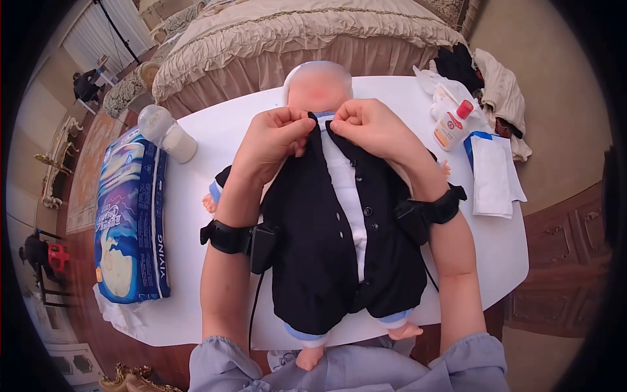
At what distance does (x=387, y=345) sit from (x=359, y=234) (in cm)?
32.0

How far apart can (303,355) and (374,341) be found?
196 millimetres

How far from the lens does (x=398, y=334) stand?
24.0 centimetres

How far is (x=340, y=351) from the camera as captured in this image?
0.909 feet

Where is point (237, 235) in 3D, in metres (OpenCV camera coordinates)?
(-0.090, 0.045, 0.221)

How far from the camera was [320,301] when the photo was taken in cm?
22.5

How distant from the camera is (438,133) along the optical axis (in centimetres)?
34.5

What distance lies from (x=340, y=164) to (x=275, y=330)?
27.1 cm

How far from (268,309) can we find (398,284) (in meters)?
0.194

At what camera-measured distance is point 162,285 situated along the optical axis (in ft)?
0.883

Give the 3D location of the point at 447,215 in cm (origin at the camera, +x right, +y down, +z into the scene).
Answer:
(16.6, 2.3, 20.7)

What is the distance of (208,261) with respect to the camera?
0.228m

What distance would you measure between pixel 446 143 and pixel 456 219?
0.673ft

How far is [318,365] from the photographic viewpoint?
0.746 ft

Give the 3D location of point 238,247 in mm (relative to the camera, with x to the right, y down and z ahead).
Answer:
(-92, 62, 227)

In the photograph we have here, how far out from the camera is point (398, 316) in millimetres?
226

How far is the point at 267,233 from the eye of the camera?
21.8 centimetres
